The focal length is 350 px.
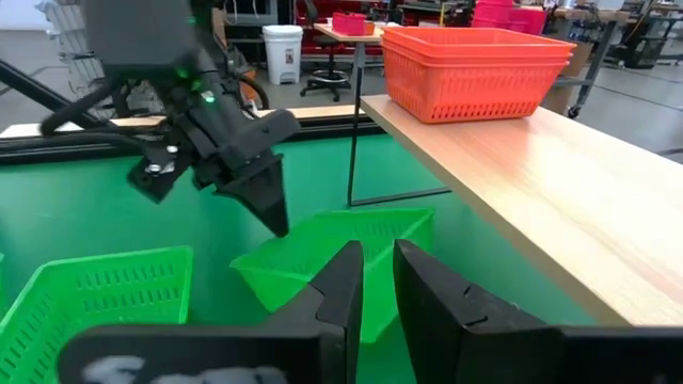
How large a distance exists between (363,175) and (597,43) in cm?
371.8

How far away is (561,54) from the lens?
12.18 inches

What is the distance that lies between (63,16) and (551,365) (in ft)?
8.419

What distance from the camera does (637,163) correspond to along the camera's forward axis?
0.271 meters

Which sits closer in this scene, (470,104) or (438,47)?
(438,47)

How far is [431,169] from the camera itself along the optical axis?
0.268m

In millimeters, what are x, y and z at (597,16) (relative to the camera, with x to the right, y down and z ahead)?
(2056, -1430, 2757)

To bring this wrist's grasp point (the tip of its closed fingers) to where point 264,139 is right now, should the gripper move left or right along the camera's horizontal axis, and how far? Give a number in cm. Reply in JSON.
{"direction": "left", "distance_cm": 6.7}

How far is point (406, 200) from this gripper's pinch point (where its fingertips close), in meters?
0.380

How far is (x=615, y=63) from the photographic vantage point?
473.5 cm

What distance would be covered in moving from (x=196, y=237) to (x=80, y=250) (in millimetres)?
116

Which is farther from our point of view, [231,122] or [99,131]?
[99,131]

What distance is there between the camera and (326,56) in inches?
135.64

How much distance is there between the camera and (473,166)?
0.253 m

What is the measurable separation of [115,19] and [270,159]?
5.47 inches

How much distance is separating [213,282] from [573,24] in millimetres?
3614

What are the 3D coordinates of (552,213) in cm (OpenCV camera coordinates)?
(12.6, 1.2, 20.5)

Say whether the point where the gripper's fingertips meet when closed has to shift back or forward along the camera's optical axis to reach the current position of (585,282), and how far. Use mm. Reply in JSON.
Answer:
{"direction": "forward", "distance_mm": 48}

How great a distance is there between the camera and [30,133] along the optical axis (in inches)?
21.99

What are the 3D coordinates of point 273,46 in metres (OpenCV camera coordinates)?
(-0.649, -1.388, 3.241)

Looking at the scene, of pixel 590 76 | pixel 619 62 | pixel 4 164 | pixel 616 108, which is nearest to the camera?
pixel 4 164

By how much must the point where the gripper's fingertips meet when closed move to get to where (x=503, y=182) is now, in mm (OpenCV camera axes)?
(99, -26, 126)

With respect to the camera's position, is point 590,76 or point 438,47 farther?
point 590,76

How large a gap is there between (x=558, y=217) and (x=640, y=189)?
0.285 feet

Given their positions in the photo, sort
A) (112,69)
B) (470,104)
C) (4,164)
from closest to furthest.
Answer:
(112,69)
(470,104)
(4,164)

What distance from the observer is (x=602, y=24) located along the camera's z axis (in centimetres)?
299.7

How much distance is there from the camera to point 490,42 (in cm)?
39.6
